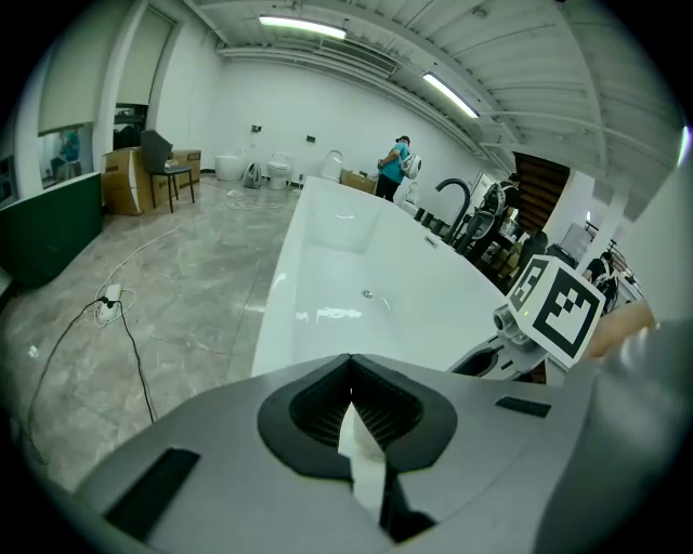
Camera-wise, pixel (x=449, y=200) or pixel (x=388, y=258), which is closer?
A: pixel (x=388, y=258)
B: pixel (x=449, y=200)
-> A: pixel (x=388, y=258)
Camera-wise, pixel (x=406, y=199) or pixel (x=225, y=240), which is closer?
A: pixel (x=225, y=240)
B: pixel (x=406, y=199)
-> A: pixel (x=225, y=240)
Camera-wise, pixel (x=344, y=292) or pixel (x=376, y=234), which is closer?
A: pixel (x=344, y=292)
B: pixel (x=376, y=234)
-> A: pixel (x=344, y=292)
